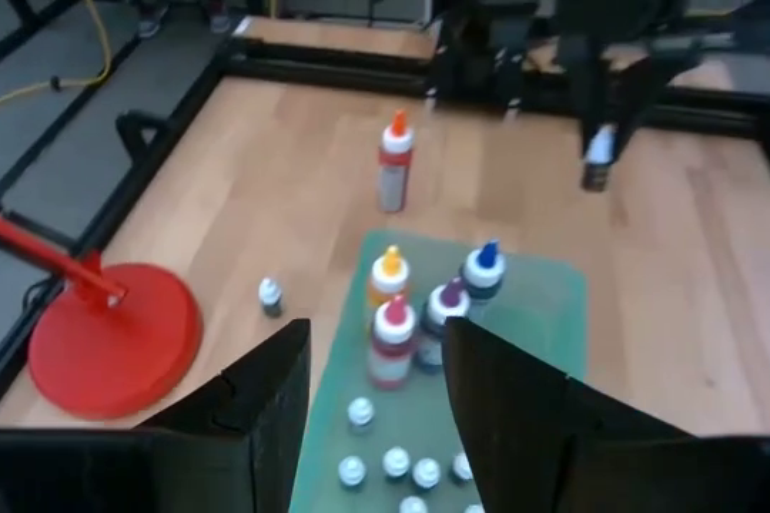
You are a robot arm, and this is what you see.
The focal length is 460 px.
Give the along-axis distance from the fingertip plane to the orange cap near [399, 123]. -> 35.8 cm
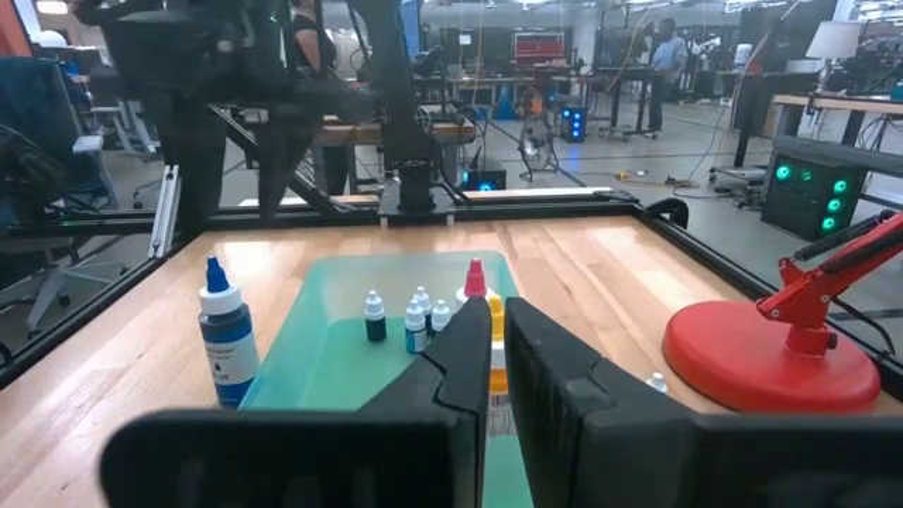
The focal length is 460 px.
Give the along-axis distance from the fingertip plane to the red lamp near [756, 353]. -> 21.8 cm
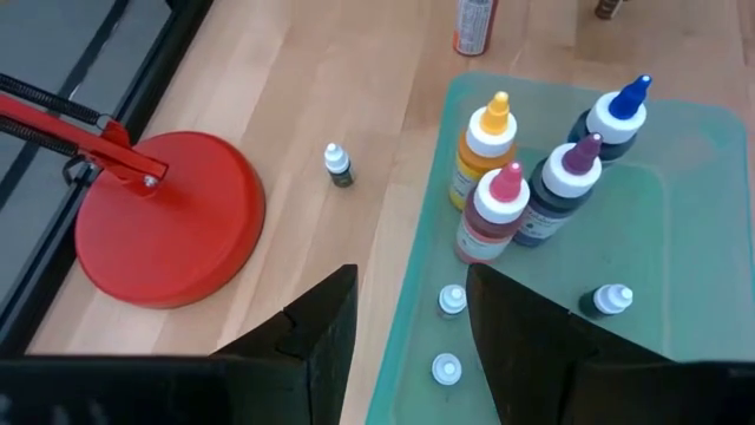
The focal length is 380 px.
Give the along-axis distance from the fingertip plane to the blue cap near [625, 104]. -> 12.0 cm
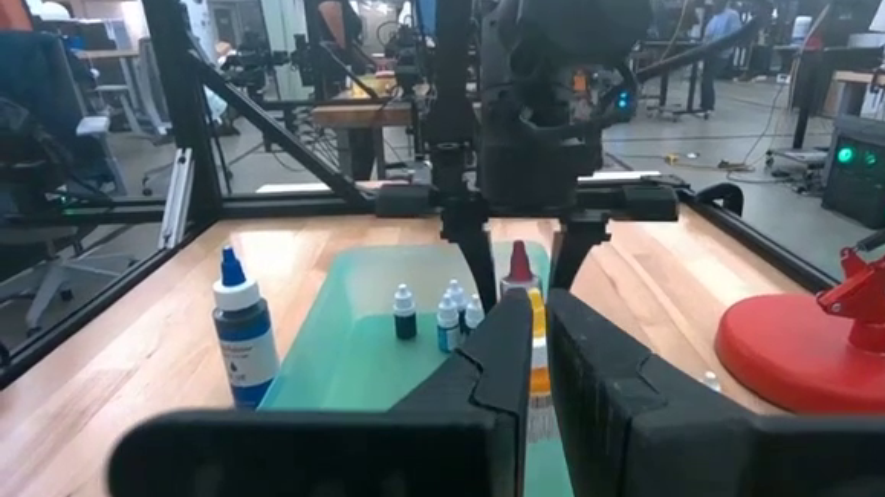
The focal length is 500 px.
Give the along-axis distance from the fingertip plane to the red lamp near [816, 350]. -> 21.9 cm
